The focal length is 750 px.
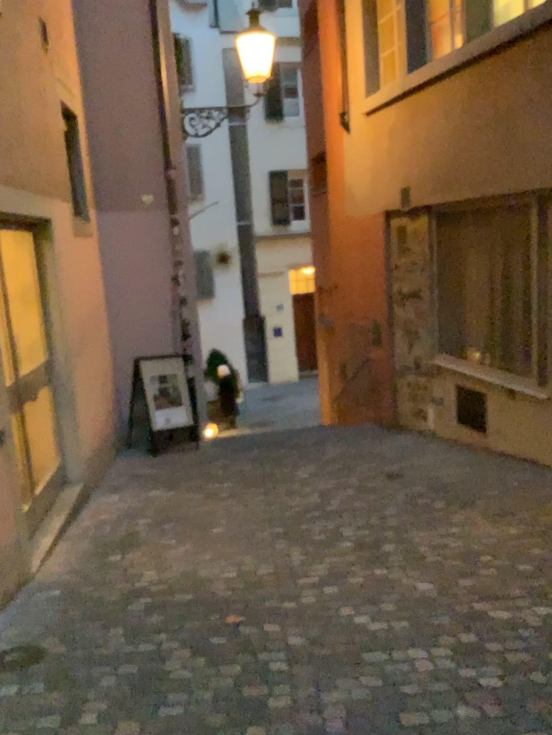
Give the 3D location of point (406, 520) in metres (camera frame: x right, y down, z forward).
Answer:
(0.87, 1.02, 4.99)

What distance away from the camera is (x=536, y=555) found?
4064mm

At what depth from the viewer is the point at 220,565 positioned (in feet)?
14.2

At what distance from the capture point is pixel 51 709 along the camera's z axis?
2725 mm

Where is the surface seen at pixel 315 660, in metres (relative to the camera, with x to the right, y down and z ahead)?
(0.16, 1.19, 3.02)

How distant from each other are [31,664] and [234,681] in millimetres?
916

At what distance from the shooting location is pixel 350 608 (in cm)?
357

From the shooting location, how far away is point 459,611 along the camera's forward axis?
3.44 meters

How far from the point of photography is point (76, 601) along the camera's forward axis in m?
3.89

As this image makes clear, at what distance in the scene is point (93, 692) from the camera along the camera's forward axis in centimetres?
285

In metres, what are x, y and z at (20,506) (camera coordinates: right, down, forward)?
(-1.54, 0.84, 4.49)

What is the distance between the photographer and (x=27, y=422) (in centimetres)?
483

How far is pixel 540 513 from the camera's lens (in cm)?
478
